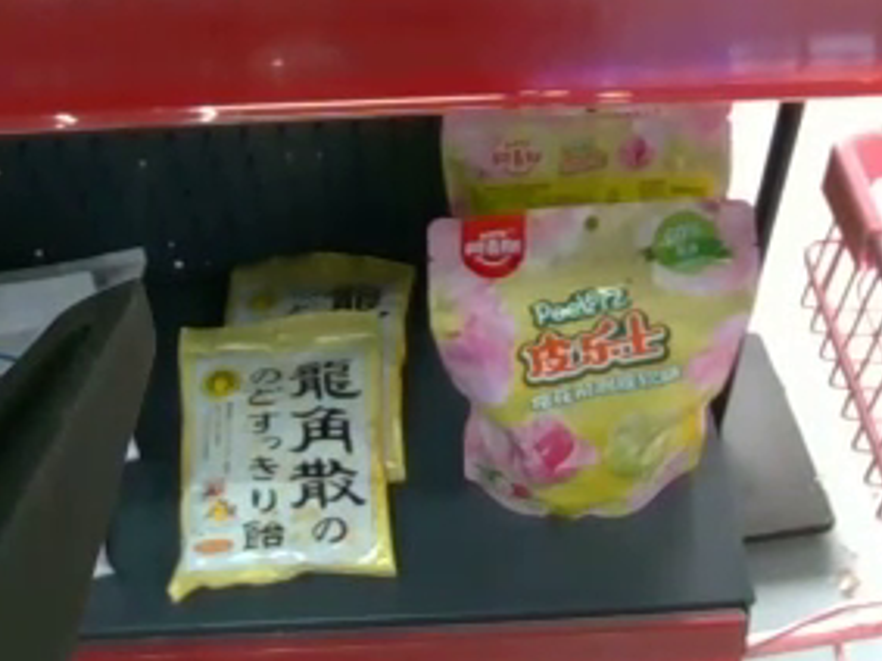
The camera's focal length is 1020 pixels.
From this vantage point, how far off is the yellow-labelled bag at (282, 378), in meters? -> 0.652 meters
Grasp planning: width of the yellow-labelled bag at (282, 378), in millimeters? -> 122 millimeters
